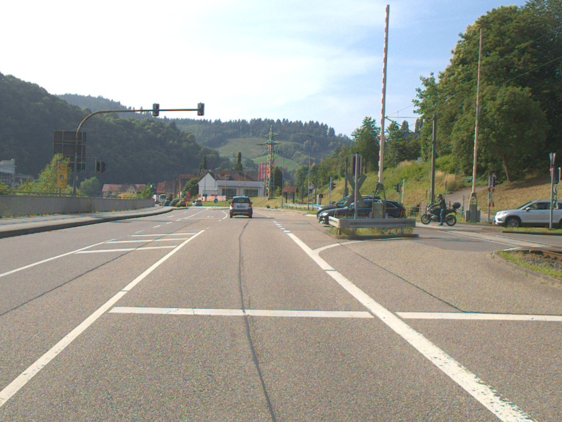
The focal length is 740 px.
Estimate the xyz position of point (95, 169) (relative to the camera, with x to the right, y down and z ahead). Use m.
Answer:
(-12.17, -2.61, 48.18)

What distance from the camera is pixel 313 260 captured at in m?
17.8

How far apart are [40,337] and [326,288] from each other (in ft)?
18.3

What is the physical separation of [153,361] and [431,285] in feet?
24.1

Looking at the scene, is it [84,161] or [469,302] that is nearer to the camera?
[469,302]

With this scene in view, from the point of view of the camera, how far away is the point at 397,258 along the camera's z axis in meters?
18.8

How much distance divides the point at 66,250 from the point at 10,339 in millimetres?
11850

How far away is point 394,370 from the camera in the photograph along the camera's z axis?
256 inches

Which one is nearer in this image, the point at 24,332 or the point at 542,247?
the point at 24,332

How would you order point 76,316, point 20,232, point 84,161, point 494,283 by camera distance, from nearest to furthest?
point 76,316, point 494,283, point 20,232, point 84,161

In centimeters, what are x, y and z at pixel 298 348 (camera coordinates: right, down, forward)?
(18, 132, 756)

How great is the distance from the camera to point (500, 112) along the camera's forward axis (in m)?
63.8

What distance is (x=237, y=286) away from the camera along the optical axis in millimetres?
12408

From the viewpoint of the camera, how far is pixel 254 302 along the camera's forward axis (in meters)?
10.6

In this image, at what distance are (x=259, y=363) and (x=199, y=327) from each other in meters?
1.96

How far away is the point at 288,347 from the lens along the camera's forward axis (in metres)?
7.54

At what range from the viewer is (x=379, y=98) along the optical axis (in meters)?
29.9

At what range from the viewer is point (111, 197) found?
61.1 m

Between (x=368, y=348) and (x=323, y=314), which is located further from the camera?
(x=323, y=314)

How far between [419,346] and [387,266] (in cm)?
897

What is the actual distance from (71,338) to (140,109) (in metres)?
41.7

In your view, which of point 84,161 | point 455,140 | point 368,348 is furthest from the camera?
point 455,140

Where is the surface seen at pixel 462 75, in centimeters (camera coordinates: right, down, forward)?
(1874, -1336, 7768)
